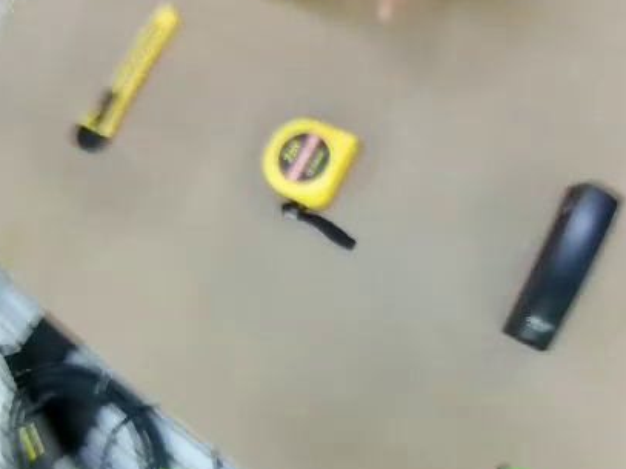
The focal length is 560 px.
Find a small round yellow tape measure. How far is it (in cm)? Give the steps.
Position in the image: (308, 156)
Edge pixels: (287, 197), (324, 124)
Size in the image = √((324 - 287)² + (197 - 124)²) = 82 px
Real size ≈ 6.0 cm
Depth = focal length × real size / size in the image = 560 × 6.0 / 82 = 41.0 cm
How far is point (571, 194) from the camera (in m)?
0.362
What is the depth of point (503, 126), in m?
0.385
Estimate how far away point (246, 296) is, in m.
0.416
